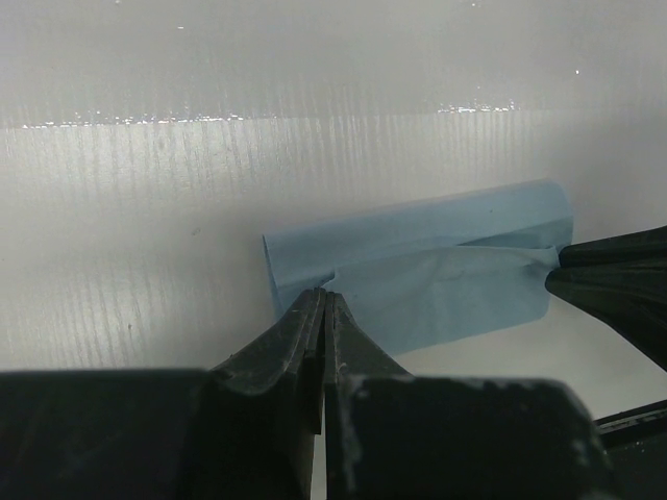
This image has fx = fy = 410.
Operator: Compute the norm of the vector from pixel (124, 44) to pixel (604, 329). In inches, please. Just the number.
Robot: 10.2
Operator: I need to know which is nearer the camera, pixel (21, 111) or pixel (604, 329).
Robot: pixel (21, 111)
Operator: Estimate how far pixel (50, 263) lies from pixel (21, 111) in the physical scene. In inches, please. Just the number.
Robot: 2.0
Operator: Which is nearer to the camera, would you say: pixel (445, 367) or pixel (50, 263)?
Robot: pixel (50, 263)
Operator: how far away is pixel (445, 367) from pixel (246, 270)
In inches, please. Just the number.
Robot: 4.2
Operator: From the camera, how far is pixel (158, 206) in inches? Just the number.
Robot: 5.8
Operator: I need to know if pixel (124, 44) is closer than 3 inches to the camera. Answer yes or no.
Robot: No
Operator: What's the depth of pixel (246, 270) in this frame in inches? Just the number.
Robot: 6.3
